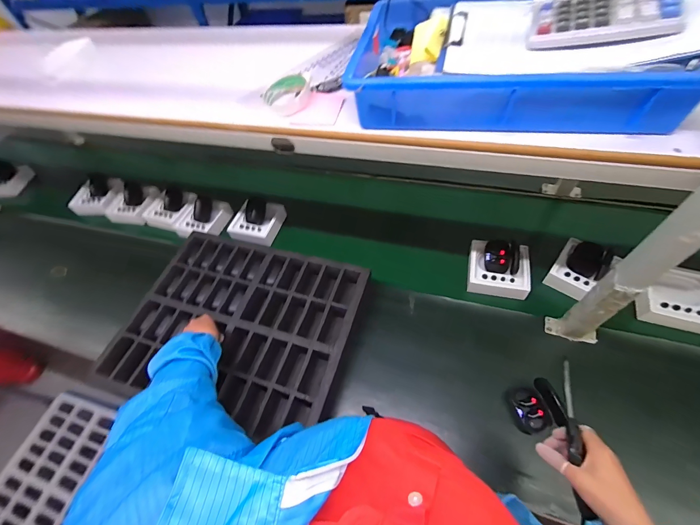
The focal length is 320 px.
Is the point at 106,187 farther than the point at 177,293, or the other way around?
the point at 106,187

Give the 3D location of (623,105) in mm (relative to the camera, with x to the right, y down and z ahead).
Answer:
(319, -184, 369)

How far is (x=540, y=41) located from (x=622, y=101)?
13.1 centimetres

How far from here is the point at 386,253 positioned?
144.3cm

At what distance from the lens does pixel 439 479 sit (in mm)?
275

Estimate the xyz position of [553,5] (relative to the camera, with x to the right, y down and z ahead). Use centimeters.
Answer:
(27.7, -34.9, 43.0)

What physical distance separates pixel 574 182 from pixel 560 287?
35.0cm

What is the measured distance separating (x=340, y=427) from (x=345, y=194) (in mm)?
1321

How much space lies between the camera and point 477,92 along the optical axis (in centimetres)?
40.3

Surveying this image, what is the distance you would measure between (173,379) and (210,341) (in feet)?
0.393

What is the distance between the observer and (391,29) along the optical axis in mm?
583

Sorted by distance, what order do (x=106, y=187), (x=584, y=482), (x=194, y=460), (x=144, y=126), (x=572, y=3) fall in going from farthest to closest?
(x=106, y=187), (x=144, y=126), (x=572, y=3), (x=584, y=482), (x=194, y=460)

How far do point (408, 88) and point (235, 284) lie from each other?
0.616 metres

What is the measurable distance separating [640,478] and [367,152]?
812 mm

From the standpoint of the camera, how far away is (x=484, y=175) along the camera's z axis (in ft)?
3.465

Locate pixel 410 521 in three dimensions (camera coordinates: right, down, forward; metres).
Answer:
(0.046, 0.195, 0.238)

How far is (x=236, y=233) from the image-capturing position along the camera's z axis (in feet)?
3.238

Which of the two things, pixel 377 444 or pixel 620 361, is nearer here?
pixel 377 444

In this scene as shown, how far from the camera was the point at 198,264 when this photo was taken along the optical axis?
33.94 inches

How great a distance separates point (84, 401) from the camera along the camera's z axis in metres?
1.305

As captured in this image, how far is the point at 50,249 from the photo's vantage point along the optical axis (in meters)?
1.076

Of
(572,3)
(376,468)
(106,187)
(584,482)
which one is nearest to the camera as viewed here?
(376,468)

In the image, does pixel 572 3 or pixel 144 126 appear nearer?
pixel 572 3
